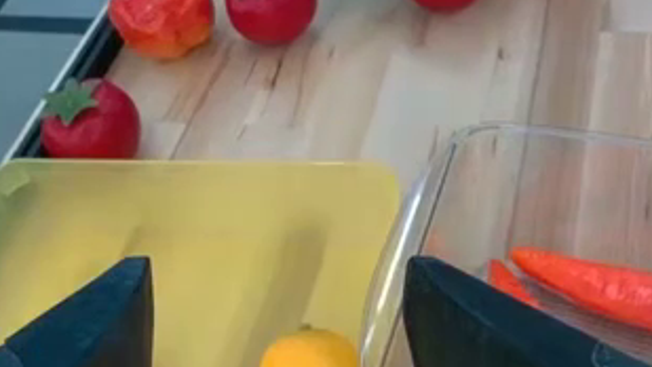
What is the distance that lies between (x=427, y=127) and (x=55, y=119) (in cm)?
24.5

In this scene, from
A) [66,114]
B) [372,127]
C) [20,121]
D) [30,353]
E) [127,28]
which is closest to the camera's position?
[30,353]

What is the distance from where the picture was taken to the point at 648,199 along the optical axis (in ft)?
1.34

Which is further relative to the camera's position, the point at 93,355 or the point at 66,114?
the point at 66,114

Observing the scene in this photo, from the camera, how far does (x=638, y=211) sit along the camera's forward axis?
0.40 m

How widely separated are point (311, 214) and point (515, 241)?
11.5cm

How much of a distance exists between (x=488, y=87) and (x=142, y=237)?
9.80 inches

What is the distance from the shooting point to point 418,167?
443 mm

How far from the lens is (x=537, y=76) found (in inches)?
18.53

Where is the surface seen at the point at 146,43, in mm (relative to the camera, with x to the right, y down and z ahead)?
(-137, -107, 506)

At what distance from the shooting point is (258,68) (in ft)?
1.70

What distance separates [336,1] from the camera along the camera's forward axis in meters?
0.55

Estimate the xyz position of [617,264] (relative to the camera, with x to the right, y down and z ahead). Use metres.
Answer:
(0.151, 0.043, 0.388)

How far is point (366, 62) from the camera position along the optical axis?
1.651 ft

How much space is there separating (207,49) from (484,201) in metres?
0.25

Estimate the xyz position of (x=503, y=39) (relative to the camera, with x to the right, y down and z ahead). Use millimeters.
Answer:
(120, -100, 496)

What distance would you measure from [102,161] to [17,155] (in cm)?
12.2

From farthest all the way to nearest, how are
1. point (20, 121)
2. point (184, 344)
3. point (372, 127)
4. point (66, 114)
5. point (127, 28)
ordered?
point (20, 121), point (127, 28), point (372, 127), point (66, 114), point (184, 344)

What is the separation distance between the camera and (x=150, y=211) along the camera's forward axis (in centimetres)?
43.1

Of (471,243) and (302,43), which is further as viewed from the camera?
(302,43)

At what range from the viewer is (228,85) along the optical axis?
1.677ft

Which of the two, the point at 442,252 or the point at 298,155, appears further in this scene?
the point at 298,155

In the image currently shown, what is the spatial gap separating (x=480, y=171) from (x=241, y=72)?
0.19 metres
